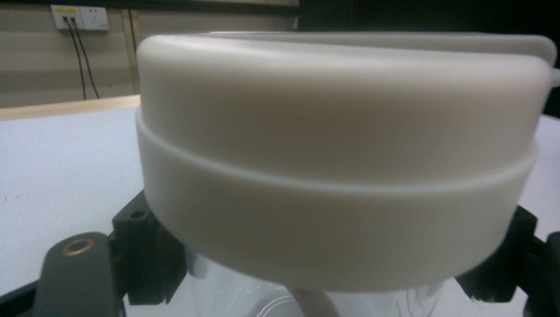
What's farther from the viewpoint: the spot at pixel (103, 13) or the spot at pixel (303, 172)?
That's the spot at pixel (103, 13).
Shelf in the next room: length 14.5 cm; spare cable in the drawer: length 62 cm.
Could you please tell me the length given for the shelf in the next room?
The shelf in the next room is given as 14.5 cm long.
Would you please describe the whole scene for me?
A large off-white lid on a clear container fills most of the view, with dark gripper parts on either side of it. Behind it is a pale tabletop, and in the background there is a wall with a white socket and dark cables plugged into it.
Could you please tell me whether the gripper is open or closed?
Open, with its fingers spread apart.
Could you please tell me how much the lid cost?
I can't tell from the photo.
